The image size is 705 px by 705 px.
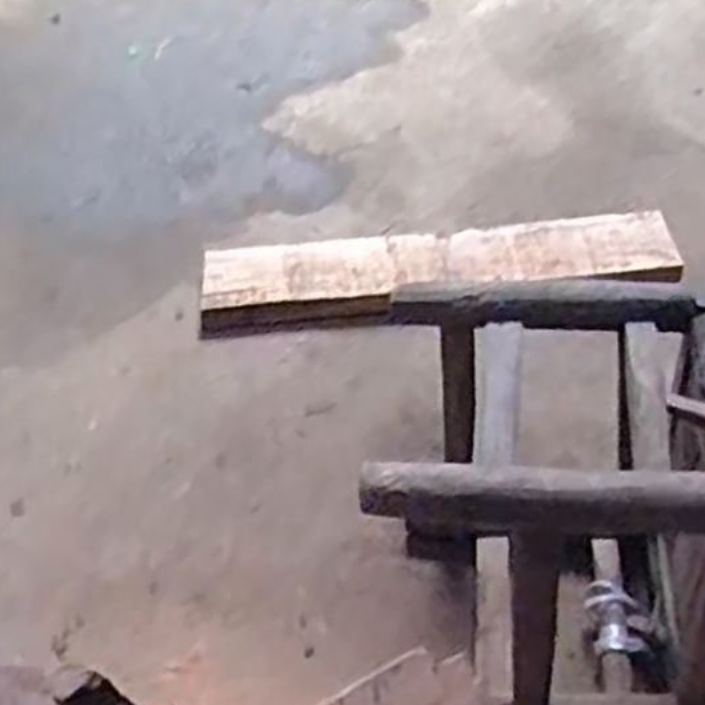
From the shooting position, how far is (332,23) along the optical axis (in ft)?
7.06

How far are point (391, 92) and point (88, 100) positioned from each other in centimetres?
58.6

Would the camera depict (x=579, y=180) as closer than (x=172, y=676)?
No

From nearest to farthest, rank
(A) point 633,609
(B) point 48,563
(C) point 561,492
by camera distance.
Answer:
1. (C) point 561,492
2. (A) point 633,609
3. (B) point 48,563

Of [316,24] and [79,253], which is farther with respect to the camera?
[316,24]

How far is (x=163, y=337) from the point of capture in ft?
4.59

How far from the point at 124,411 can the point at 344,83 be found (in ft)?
2.75

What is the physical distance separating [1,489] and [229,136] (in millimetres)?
828

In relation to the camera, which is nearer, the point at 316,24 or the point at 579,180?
the point at 579,180

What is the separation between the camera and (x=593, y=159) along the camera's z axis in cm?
156.4

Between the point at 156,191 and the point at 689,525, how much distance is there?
1171 mm

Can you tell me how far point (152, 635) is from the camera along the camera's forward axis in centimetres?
110.1

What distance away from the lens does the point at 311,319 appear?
4.577 ft

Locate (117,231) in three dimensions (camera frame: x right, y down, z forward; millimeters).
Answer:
(-388, -201, 1656)

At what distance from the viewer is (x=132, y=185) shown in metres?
1.71

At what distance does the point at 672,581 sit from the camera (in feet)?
3.31

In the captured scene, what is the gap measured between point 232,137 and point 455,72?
433mm

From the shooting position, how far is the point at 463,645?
41.76 inches

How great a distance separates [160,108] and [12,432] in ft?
2.66

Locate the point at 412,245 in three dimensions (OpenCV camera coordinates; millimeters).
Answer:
(87, -154, 1429)

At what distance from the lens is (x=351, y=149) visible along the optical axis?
5.881ft

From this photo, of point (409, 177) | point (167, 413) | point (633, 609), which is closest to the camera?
point (633, 609)

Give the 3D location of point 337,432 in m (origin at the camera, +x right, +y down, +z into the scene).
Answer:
(-0.019, 0.104, 1.290)
